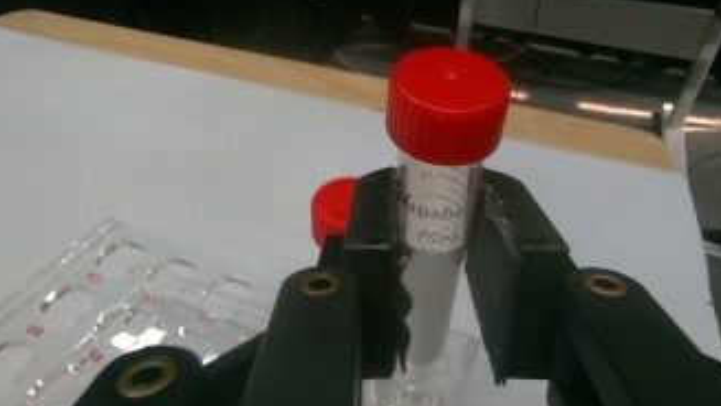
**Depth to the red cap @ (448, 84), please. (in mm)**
about 72 millimetres

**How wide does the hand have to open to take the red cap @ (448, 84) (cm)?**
about 1.8 centimetres

